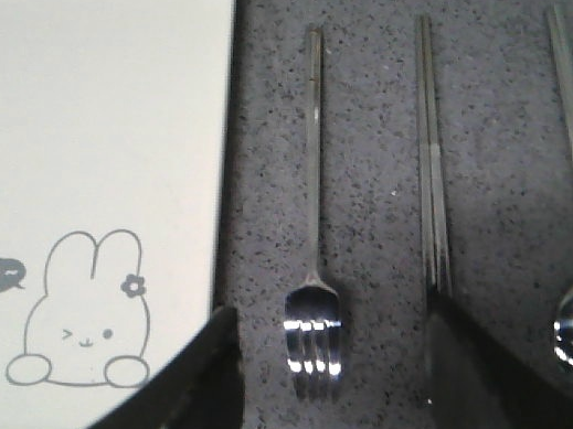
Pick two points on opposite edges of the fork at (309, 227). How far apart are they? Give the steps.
Physical size ≈ 14.4 cm
Edges: (306, 97), (314, 398)
Size in the image = √((314 - 306)² + (398 - 97)²) = 301 px
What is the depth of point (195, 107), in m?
0.283
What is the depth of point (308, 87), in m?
0.281
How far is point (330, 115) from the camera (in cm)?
27.5
